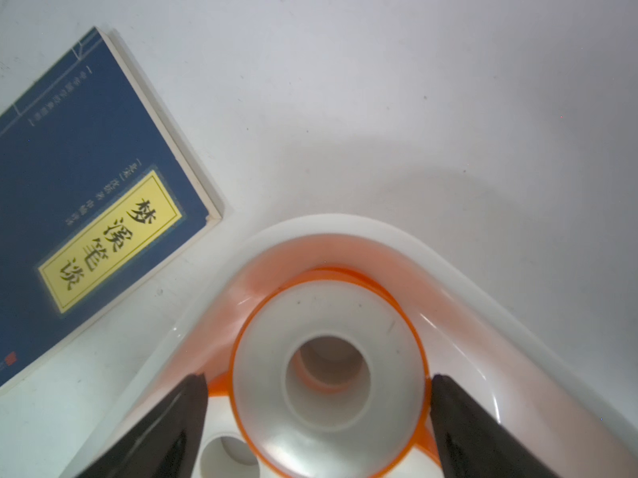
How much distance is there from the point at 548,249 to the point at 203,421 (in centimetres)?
17.3

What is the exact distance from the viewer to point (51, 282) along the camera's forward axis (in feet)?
0.502

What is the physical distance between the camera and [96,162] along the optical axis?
0.494 feet

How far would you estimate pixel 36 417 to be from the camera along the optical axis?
0.167 m

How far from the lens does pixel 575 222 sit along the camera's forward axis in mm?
138

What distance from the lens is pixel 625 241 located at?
136 millimetres

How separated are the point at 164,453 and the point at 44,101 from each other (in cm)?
19.5

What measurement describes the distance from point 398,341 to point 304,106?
12.1 cm

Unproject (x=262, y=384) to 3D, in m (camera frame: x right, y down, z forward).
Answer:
(-0.021, 0.049, 0.097)

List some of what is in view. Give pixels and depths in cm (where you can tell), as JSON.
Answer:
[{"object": "white box", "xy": [341, 222]}, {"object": "orange-rimmed tape roll", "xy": [324, 306], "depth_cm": 9.6}]

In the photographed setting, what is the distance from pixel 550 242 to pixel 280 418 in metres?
0.149

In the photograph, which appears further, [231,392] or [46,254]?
[46,254]

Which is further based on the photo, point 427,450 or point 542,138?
point 542,138

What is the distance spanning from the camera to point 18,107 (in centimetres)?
15.5

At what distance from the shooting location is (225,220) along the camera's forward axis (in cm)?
15.3

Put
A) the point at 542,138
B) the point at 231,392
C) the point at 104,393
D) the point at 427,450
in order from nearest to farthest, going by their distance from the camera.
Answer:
the point at 231,392 < the point at 427,450 < the point at 542,138 < the point at 104,393

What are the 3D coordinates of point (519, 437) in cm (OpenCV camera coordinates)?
(10.0, 9.3, 13.7)

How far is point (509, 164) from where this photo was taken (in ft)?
0.460
